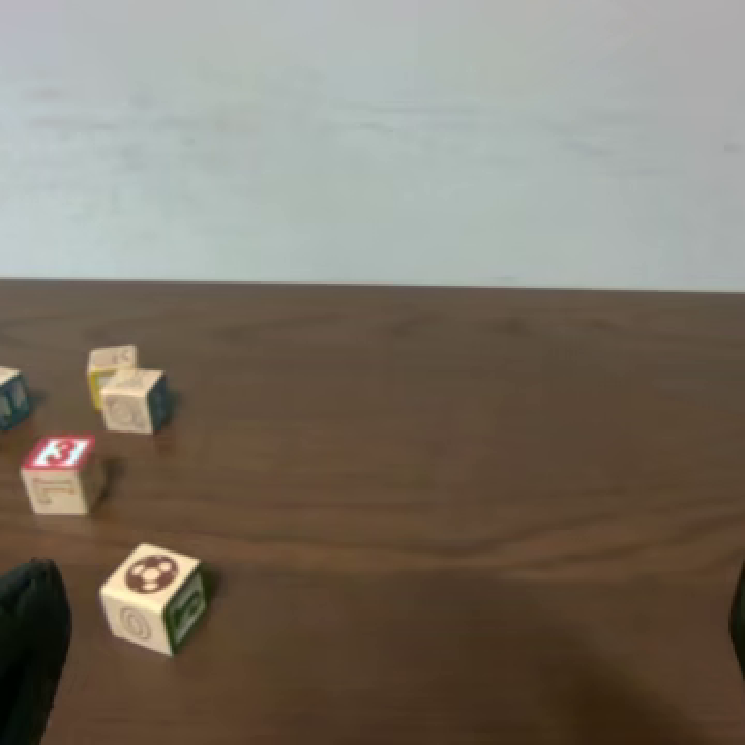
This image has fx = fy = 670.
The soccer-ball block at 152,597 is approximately 0.042 m in width.
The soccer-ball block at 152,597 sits 0.270 m from the camera.
